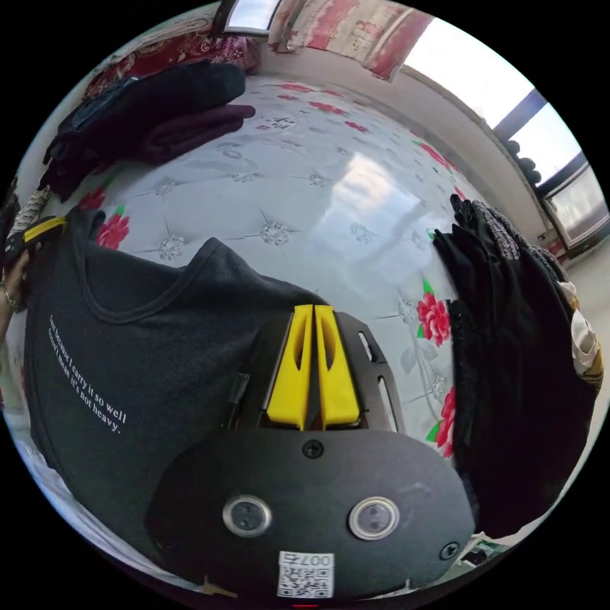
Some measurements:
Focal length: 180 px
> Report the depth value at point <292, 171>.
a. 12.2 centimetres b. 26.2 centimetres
b
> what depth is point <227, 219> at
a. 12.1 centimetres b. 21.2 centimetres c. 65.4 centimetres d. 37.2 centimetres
b
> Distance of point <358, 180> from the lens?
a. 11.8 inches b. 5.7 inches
a
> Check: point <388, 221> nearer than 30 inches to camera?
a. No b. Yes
b
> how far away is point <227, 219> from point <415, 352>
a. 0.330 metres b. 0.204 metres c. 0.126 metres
a
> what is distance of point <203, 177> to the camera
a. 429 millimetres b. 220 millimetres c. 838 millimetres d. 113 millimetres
b
